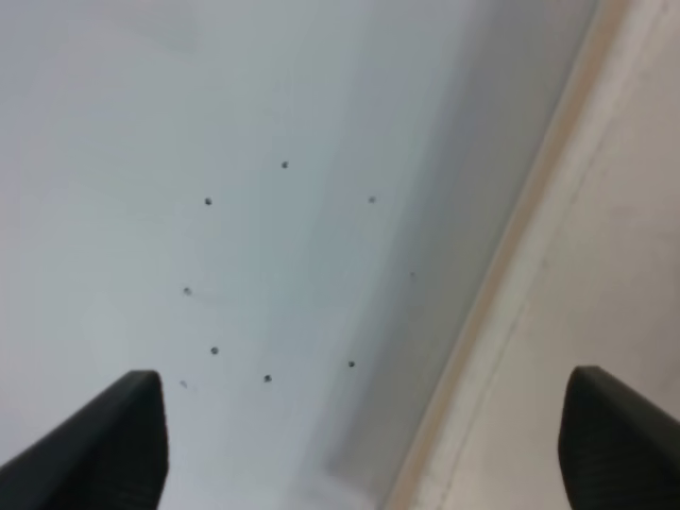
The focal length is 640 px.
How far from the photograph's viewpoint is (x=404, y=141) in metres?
0.23

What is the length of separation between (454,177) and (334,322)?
0.07 meters

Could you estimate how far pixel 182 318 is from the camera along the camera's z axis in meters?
0.25

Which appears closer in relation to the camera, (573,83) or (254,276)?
(573,83)

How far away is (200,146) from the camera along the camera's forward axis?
229 millimetres

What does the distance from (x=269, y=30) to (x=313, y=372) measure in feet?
0.42

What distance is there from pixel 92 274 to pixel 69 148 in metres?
0.05

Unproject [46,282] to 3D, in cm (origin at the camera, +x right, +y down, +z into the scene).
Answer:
(-11.1, 1.2, 24.7)

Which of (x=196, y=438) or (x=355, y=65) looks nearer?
(x=355, y=65)

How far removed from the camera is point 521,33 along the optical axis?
212mm

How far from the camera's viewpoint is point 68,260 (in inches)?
9.59

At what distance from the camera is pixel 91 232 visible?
9.45 inches

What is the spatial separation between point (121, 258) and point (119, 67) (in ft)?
0.23

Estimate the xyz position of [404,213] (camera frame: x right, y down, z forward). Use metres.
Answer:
(0.024, -0.014, 0.233)

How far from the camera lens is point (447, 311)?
240 mm

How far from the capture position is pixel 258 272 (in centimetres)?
24.2

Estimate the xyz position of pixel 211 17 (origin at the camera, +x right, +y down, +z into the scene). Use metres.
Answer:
(-0.042, -0.078, 0.217)

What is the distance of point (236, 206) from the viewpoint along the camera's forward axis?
0.23 meters

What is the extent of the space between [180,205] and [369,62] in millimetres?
84
